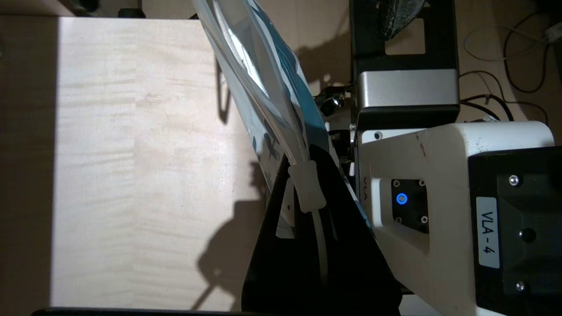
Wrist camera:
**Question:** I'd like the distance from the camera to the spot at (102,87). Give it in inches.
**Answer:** It's 11.4 in away.

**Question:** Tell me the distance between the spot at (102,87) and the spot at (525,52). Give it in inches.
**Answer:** roughly 58.7 in

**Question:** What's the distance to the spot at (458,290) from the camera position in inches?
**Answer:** I'd say 7.3 in.

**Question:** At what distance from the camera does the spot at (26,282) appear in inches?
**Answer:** Approximately 10.8 in.

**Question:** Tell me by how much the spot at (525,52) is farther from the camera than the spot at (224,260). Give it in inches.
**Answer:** Around 34.0 in, I think.

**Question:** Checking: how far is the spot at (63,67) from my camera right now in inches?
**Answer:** Roughly 11.3 in.

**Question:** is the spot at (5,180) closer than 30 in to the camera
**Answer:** Yep

